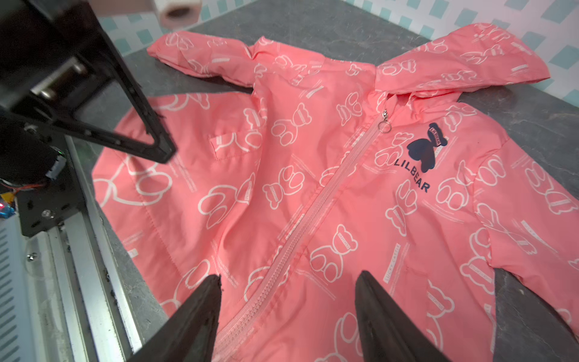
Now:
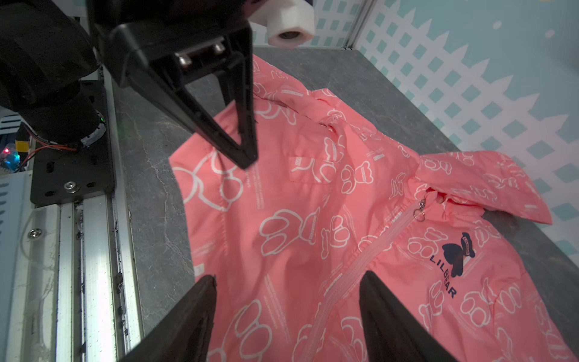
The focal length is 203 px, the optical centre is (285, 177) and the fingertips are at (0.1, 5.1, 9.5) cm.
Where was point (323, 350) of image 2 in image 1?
[287, 282]
